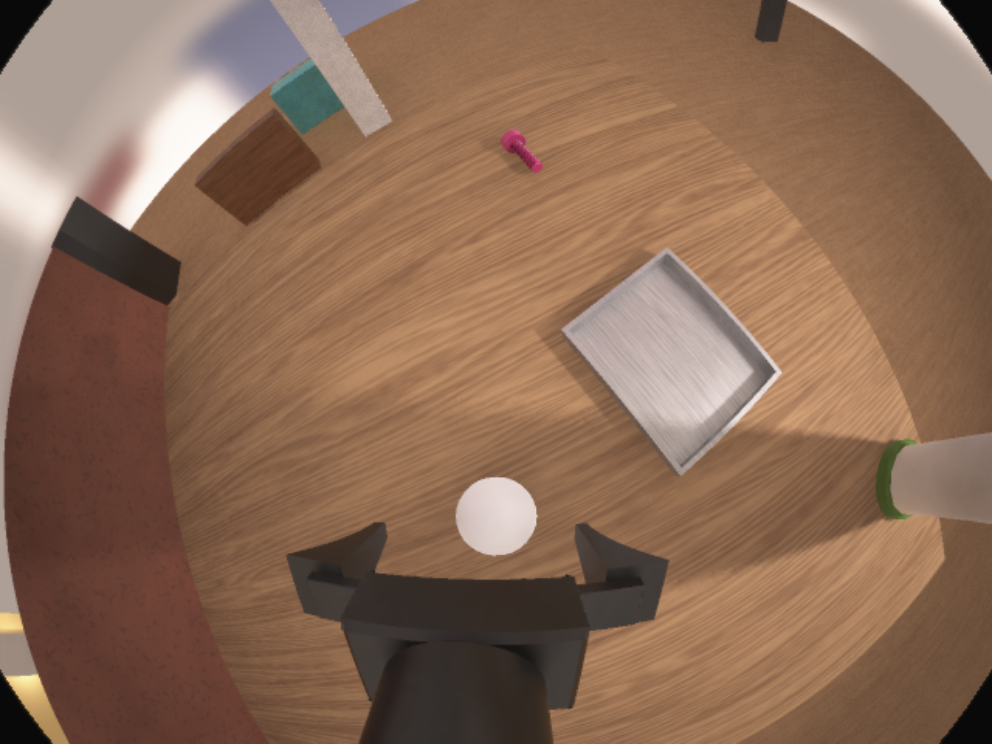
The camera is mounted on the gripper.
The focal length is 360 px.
how much distance between gripper fingers and the bolt at <516, 144>
(in cm) -> ~44.1 centimetres
From the fingertips, how far forward (along the gripper axis) is the tray at <673, 358>, in cm? -> ~16.1 centimetres
side-to-side offset of the ball at <496, 516> from fingertips
(in cm) -> 0.8 centimetres right
State whether the spot at pixel <673, 409> appears left or right of the gripper. -> right
How far would the fingers have to move in a straight line to touch the spot at pixel <338, 419>, in cm? -> ~28.0 centimetres
left/right distance from the fingertips to the tray at <673, 358>
(in cm) -> 17.3 centimetres right
How far does the arm still need to advance before the fingertips are even with the ball at <496, 516>, in cm? -> ~9.1 centimetres
Operator question: is the spot at pixel <428, 361> on the right of the gripper? -> no
